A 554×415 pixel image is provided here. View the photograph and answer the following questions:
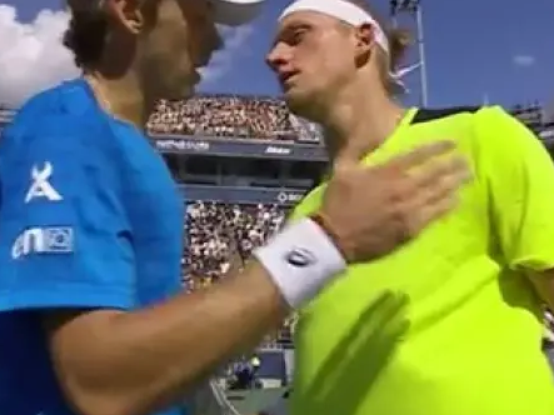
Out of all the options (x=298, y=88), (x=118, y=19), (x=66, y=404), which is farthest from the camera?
(x=298, y=88)

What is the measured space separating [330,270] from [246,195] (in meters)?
44.2

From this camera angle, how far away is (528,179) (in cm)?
205

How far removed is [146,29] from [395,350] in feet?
2.95

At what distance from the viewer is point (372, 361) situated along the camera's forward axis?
215cm

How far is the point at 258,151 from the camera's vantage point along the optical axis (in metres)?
48.2

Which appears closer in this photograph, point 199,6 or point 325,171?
point 199,6

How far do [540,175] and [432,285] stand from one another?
0.34 m

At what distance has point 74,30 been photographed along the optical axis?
2044 millimetres

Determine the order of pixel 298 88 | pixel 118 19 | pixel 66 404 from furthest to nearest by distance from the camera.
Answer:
pixel 298 88
pixel 118 19
pixel 66 404

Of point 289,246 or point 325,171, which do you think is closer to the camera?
point 289,246

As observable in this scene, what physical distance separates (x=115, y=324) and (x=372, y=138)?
114cm

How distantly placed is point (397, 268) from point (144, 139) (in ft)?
2.21

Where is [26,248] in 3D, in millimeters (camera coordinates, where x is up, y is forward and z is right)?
(-71, 1601, -435)

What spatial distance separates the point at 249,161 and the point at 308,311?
47.0 metres

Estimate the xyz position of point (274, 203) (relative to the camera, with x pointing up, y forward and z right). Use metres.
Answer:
(0.22, 45.73, -0.13)

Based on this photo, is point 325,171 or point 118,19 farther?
point 325,171

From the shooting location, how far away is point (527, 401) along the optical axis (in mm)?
1990

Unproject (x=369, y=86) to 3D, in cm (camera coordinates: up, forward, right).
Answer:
(33, 253, 25)

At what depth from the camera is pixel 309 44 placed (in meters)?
2.53

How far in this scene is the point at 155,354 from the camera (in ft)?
4.96

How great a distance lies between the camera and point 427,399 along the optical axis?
80.3 inches

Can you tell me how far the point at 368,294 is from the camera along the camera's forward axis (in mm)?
2194
